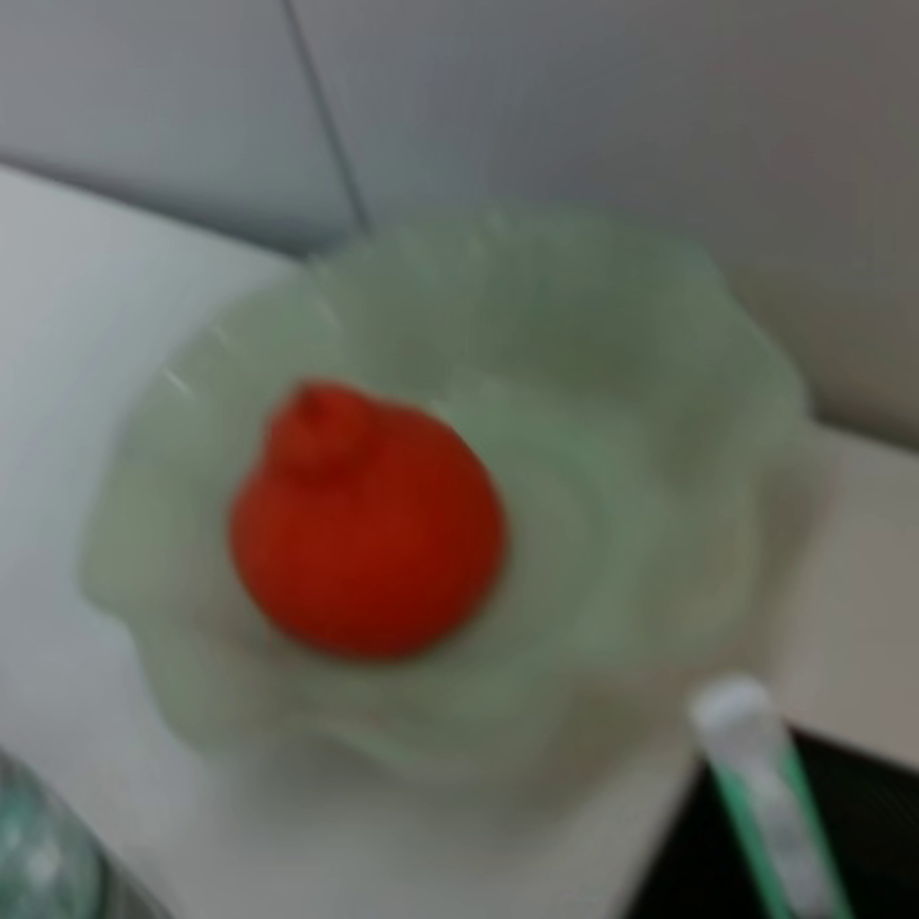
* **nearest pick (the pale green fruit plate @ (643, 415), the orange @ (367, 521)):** the orange
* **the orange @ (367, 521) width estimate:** 7.9 centimeters
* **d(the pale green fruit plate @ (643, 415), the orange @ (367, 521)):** 11.0 centimeters
